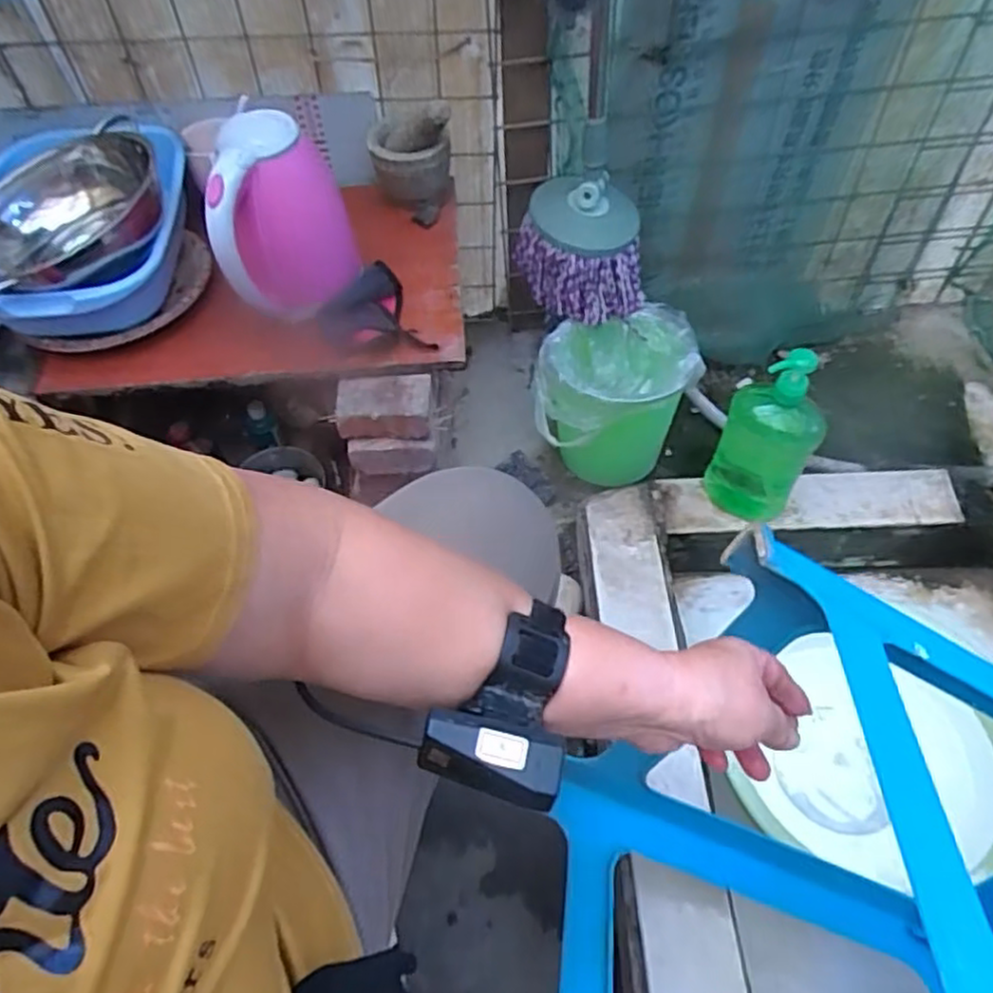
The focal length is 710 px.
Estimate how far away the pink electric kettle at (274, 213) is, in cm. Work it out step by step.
Opposite edges: (241, 110), (310, 318)
Physical span: about 25.9 cm
Apparent span = sqrt((310 - 241)^2 + (318 - 110)^2) = 219 px
Depth = focal length * physical span / apparent span = 710 * 25.9 / 219 = 84.0 cm
